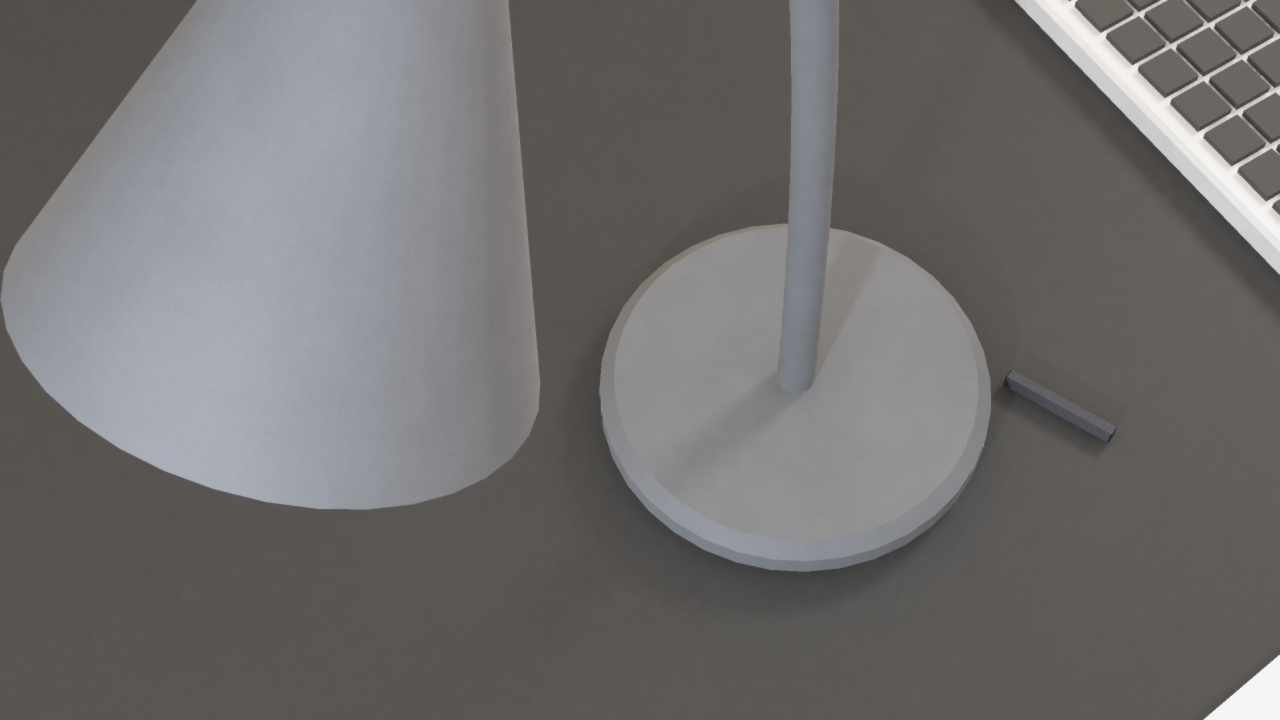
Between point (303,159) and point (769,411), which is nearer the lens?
point (303,159)
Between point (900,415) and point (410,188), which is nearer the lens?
point (410,188)
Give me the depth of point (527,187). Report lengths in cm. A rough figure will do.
81
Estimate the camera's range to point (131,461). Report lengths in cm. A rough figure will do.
75
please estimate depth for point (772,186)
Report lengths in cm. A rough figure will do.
81
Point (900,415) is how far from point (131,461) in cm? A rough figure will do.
27
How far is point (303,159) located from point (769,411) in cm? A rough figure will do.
39
